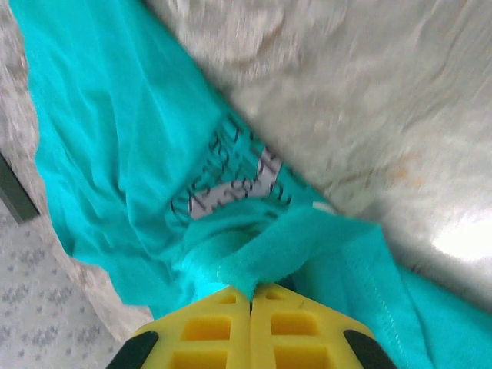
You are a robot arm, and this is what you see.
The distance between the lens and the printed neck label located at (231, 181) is 17.8 centimetres.
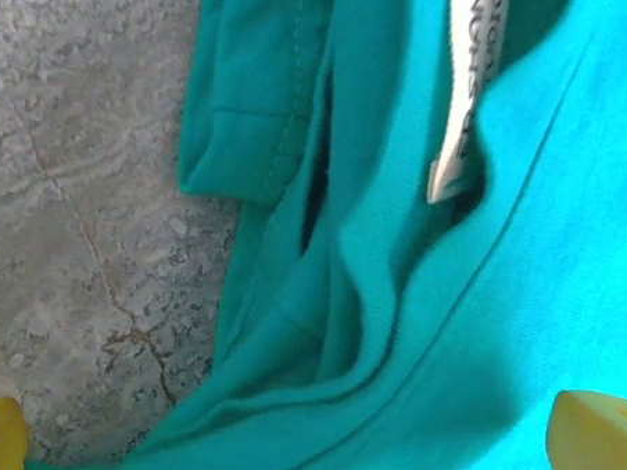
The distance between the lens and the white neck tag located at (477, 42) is 7.1 centimetres.
